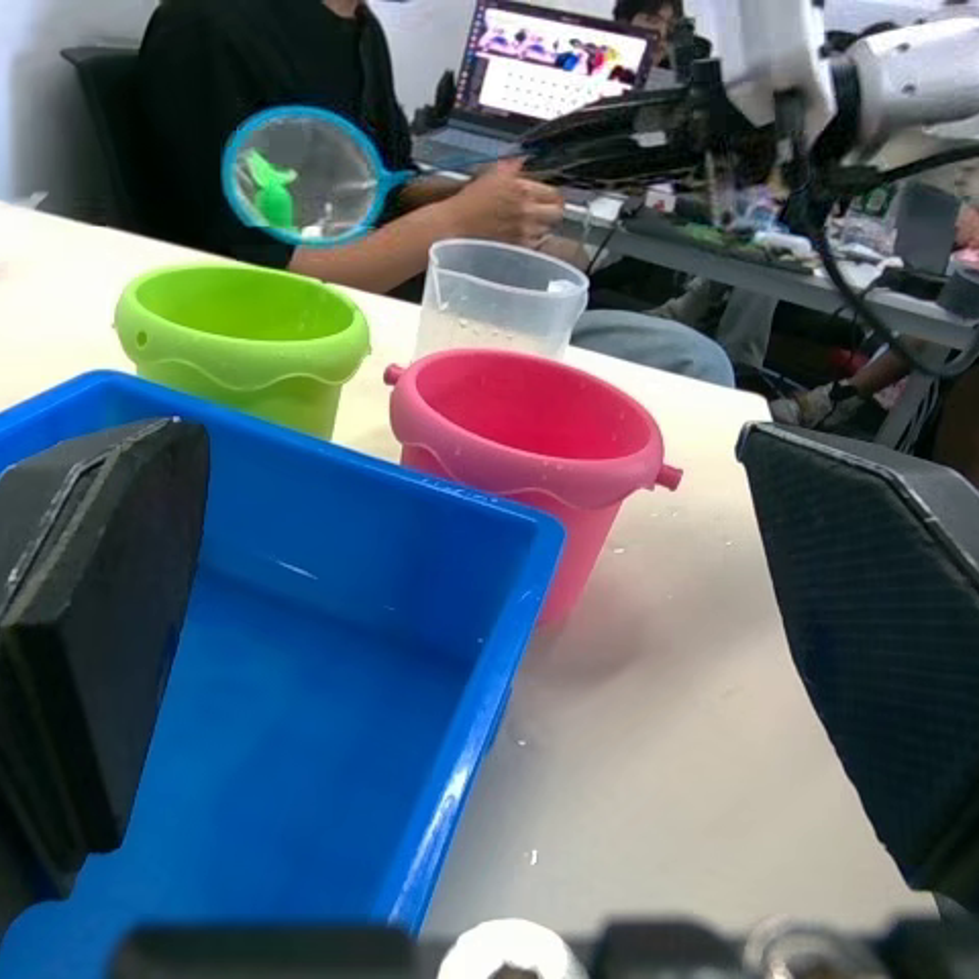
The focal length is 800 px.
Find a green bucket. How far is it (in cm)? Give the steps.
Position in the image: (184, 337)
Endpoints: (126, 293), (355, 372)
Span in the image = √((355 − 126)² + (372 − 293)²) = 242 px
Physical span ≈ 10.6 cm
Depth = focal length × physical span / span in the image = 800 × 10.6 / 242 = 35.0 cm
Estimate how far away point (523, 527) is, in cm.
27.0
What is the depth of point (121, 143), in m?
0.86
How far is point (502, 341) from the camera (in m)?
0.40
